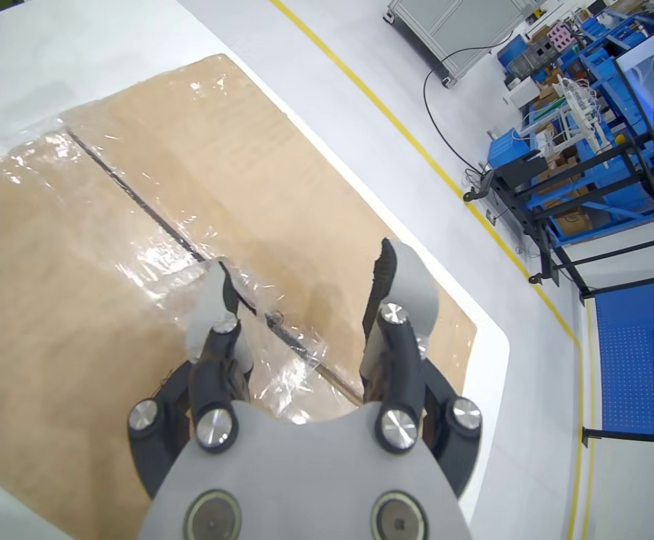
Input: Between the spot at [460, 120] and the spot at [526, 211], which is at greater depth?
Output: The spot at [460, 120].
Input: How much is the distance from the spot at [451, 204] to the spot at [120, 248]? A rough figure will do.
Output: 7 feet.
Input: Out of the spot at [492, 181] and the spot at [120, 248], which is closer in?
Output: The spot at [120, 248].
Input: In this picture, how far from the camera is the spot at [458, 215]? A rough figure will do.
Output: 6 feet.
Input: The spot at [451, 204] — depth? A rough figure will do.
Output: 6 feet.
